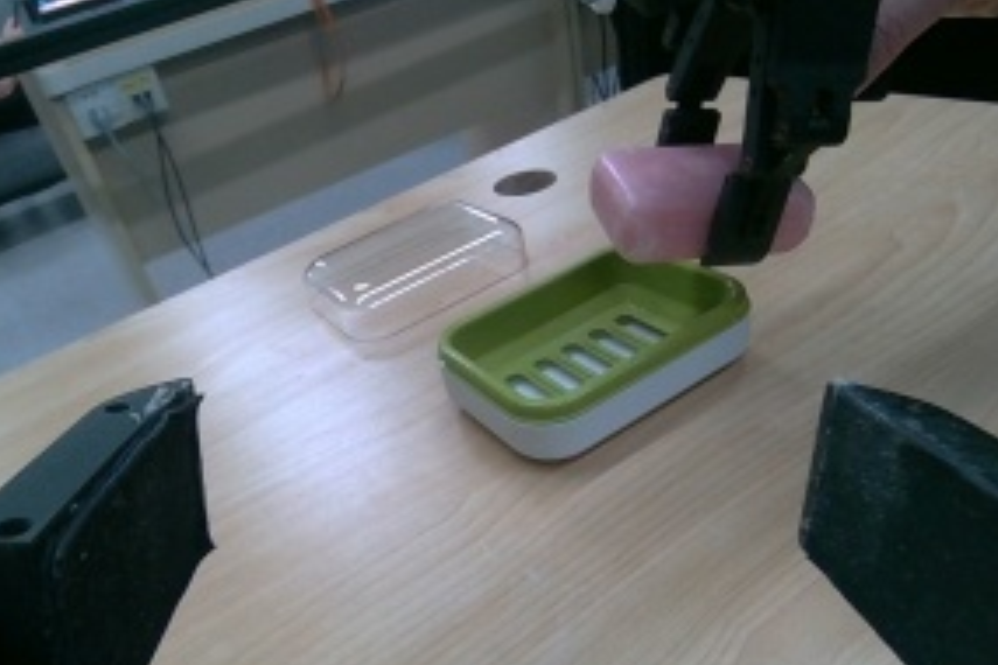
- How long is it, the green soap dish @ (621, 330)?
A) 19 centimetres
B) 14 centimetres
- B) 14 centimetres
- Out of the pink soap and the green soap dish @ (621, 330), which one is the farther away?
A) the green soap dish
B) the pink soap
- A) the green soap dish
